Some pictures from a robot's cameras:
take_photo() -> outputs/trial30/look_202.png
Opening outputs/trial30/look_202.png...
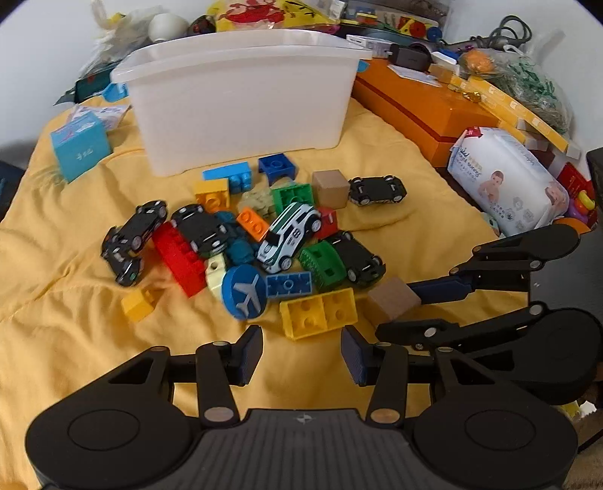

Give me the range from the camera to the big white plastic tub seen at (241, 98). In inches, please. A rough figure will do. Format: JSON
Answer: {"result_in": 9}
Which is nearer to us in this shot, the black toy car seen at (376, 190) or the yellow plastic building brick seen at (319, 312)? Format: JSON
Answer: {"result": "yellow plastic building brick"}
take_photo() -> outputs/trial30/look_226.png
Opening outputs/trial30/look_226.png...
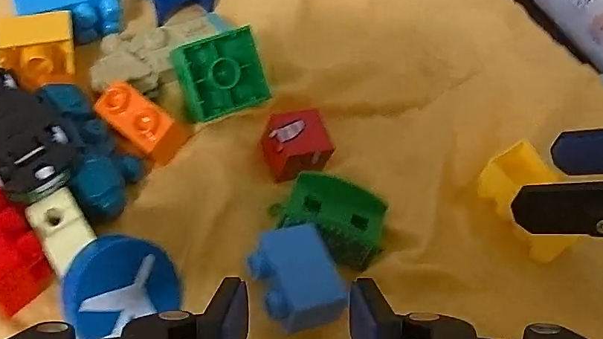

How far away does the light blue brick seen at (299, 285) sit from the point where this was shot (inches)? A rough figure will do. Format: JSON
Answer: {"result_in": 6}
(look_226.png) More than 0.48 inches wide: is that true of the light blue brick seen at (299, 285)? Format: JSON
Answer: {"result": true}
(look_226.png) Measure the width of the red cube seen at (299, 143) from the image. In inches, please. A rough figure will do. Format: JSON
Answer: {"result_in": 1}
